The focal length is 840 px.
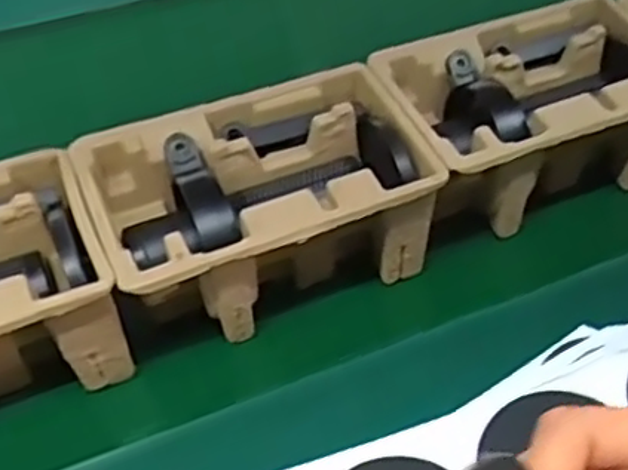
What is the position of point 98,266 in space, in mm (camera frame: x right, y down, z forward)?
(-129, 20, 531)

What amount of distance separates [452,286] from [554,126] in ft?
0.511

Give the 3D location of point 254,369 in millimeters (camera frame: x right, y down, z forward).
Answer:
(-45, 105, 655)

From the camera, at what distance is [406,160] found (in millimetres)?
584

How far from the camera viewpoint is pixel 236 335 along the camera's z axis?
606mm

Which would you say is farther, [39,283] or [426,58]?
[426,58]

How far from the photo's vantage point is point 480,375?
569 millimetres

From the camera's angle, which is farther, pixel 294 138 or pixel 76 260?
pixel 294 138

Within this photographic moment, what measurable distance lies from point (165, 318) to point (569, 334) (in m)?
0.287

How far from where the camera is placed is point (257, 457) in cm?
55.9

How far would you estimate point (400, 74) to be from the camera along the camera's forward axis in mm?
650

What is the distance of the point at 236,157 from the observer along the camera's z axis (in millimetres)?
605

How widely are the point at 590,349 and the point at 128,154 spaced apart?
346 millimetres

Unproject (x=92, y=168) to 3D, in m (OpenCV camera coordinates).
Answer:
(-0.148, -0.044, 0.600)

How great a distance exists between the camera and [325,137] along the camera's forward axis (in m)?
0.625

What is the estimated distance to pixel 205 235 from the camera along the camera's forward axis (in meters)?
0.561

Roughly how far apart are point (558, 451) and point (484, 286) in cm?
45.1

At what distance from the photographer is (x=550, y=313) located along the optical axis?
57.6cm

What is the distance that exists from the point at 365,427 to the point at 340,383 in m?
0.035

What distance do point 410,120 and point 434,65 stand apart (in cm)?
7.4

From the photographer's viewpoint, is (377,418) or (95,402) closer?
(377,418)
